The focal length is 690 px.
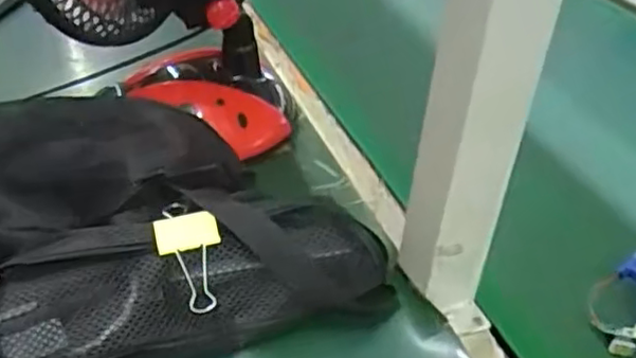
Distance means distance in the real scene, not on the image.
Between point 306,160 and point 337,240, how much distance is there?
160mm

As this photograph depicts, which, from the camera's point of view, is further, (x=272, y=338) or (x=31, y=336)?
(x=272, y=338)

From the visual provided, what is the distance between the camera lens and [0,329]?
0.375m

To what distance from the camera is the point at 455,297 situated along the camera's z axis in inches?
18.78

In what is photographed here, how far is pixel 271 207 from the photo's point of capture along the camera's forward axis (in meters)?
0.451

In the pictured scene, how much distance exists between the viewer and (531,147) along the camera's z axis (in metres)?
0.622

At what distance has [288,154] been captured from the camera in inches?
24.12

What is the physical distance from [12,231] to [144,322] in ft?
0.485

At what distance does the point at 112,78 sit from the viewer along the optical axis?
0.624m

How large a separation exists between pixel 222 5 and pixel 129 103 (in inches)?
4.55

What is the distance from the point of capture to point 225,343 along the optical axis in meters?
0.435

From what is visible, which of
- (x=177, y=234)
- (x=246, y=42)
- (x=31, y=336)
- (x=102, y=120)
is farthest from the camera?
(x=246, y=42)

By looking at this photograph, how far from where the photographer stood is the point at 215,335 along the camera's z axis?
0.430 metres

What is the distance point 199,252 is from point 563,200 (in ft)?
1.139

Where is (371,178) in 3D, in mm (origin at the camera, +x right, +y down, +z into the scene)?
(41, 0, 586)

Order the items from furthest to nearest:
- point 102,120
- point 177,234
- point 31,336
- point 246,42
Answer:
point 246,42, point 102,120, point 177,234, point 31,336

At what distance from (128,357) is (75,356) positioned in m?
0.033

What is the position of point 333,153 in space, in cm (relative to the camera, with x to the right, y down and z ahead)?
(1.1, -2.3, 61.5)

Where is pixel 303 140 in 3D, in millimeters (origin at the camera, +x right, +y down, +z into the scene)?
(-16, -35, 627)

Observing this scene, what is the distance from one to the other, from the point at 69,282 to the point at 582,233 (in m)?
0.448

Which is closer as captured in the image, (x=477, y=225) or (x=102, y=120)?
(x=477, y=225)

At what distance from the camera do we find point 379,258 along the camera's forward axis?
1.523 feet

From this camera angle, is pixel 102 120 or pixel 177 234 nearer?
pixel 177 234
